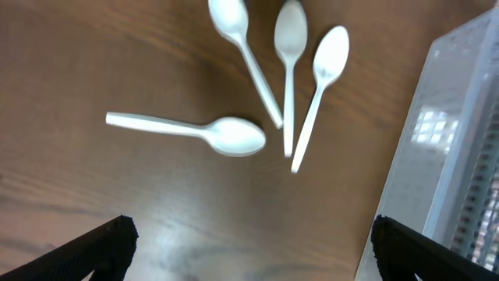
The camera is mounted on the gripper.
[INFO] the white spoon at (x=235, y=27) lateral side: left
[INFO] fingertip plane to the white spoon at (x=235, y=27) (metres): 0.231
